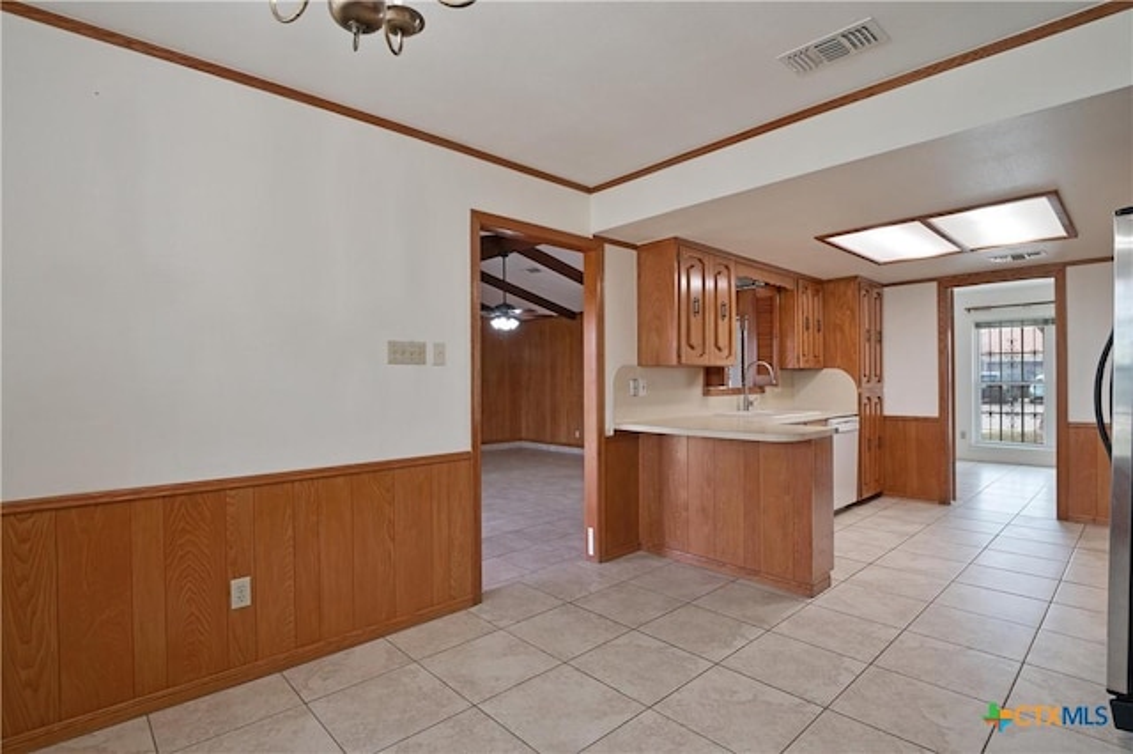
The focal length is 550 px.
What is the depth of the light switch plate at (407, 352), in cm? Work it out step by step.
Opposite edges: (386, 352), (427, 353)
Physical size ≈ 20.8 cm
Size in the image = √((427 − 386)² + (353 − 352)²) = 41 px
Depth = focal length × physical size ÷ size in the image = 550 × 20.8 ÷ 41 = 279.0 cm
